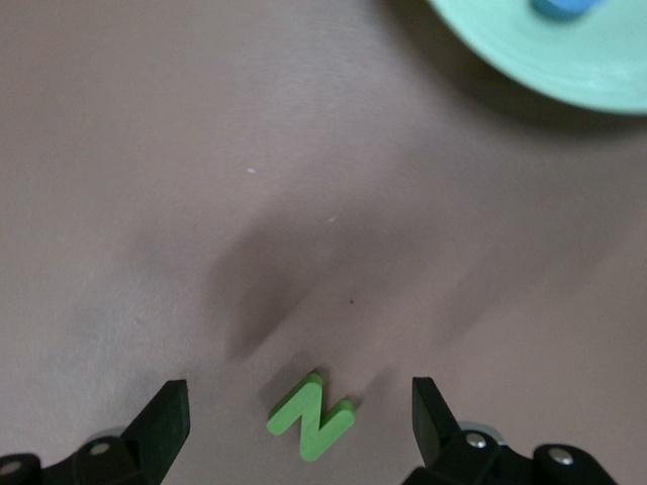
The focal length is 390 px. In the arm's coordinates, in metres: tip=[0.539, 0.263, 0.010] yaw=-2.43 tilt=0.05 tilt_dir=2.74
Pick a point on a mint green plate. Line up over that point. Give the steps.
Mint green plate: pixel (584, 61)
Going straight down, the gripper lands at: (301, 369)
Offset right in the picture ≈ 0.116 m
Offset up in the picture ≈ 0.131 m
Picture right, in the arm's axes = (cos(yaw), sin(yaw)) = (cos(-2.43), sin(-2.43)) = (-0.757, -0.653)
Picture up, in the arm's axes = (-sin(yaw), cos(yaw)) = (0.653, -0.757)
Move = offset right × picture right + offset up × picture up = 0.116 × (-0.757, -0.653) + 0.131 × (0.653, -0.757) = (-0.002, -0.175) m
Target = tip + move = (0.539, 0.263) + (-0.002, -0.175) = (0.537, 0.088) m
Length of the move = √((-0.002)² + (-0.175)²) = 0.175 m
Lined up to begin with (within 0.02 m)? 0.175 ≥ 0.02, so no
